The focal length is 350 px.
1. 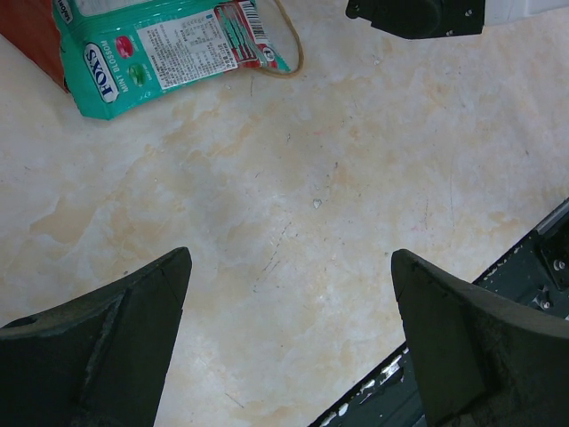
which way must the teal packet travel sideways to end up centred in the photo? Right.
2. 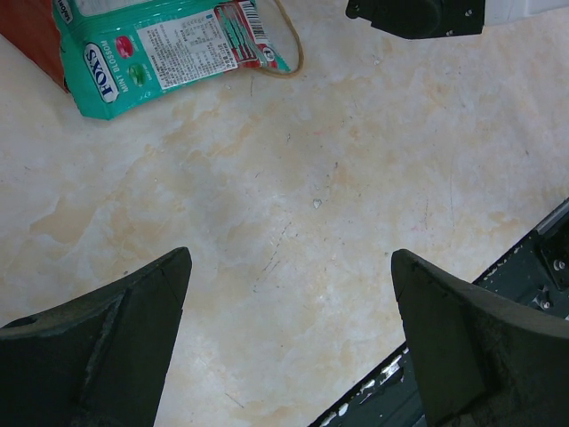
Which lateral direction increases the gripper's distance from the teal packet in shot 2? Right.
